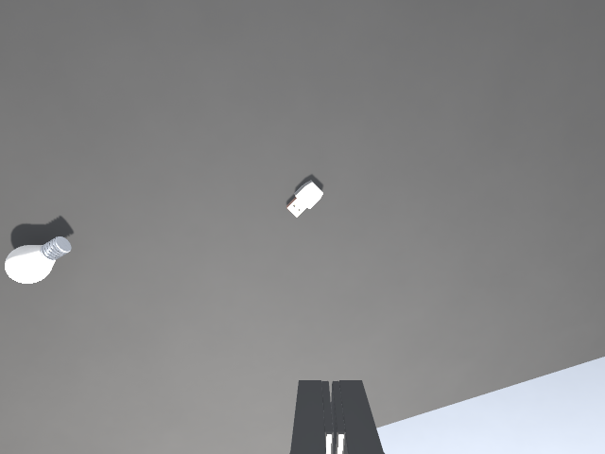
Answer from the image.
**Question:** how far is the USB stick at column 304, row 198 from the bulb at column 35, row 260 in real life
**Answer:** Approximately 20.1 cm.

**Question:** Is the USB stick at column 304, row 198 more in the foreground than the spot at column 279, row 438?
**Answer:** Yes.

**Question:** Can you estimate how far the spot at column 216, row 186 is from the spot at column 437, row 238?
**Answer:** Approximately 20.0 cm.

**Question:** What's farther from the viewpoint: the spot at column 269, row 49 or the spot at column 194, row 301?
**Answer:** The spot at column 194, row 301.

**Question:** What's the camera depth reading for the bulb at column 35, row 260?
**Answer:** Approximately 25.9 cm.

